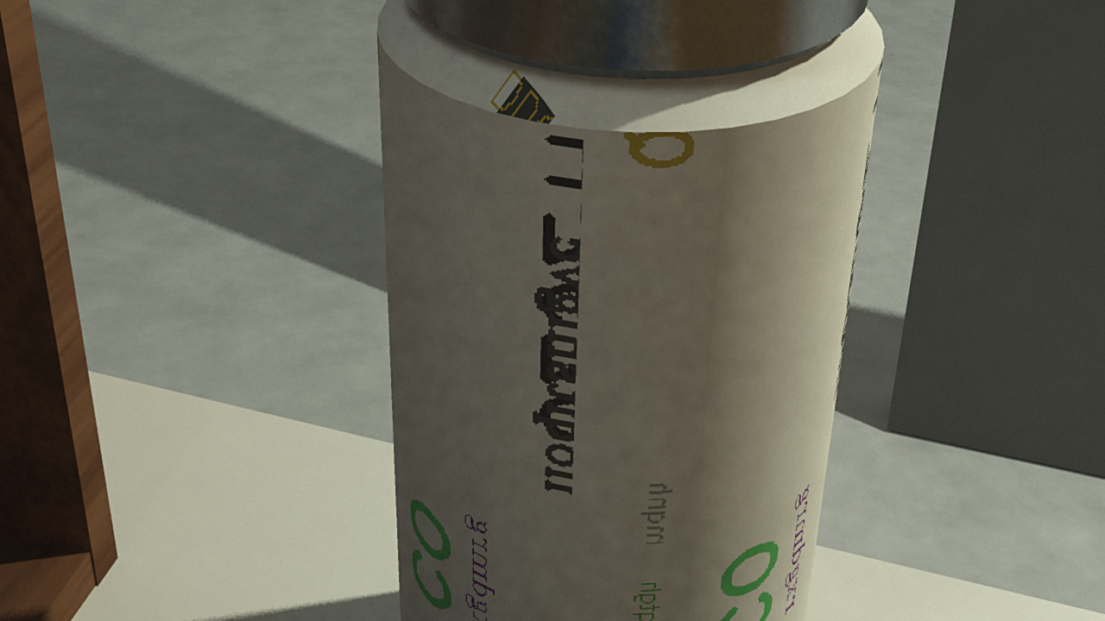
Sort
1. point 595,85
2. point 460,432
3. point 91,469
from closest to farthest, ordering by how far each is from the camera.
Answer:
point 595,85 < point 460,432 < point 91,469

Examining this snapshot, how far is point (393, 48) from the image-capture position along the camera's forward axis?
0.22 metres

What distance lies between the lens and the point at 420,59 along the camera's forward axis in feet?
0.71

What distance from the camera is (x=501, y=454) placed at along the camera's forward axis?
0.23 m

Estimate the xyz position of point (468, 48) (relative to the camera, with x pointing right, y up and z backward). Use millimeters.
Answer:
(-11, 34, -211)

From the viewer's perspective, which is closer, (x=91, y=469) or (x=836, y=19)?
(x=836, y=19)

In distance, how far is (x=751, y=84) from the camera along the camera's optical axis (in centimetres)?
20.6

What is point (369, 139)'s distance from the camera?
2236mm

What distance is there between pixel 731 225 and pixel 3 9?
12.8 cm

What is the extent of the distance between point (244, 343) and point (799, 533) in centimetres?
158.5

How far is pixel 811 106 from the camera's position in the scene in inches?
8.21

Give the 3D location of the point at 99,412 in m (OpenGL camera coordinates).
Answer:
(-0.105, -0.024, -0.375)

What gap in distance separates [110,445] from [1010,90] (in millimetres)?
1221

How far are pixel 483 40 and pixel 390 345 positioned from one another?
0.06 metres

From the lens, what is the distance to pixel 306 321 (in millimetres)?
1836

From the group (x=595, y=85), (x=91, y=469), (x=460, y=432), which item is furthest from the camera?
(x=91, y=469)

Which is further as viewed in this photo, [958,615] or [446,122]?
[958,615]

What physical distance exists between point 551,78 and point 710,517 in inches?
2.84

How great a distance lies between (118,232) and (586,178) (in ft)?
6.16

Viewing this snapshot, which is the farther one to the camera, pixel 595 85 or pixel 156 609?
pixel 156 609

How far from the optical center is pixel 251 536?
33.9 cm

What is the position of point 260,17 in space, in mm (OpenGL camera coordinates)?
(-470, 471, -2603)

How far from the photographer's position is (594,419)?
0.740 ft
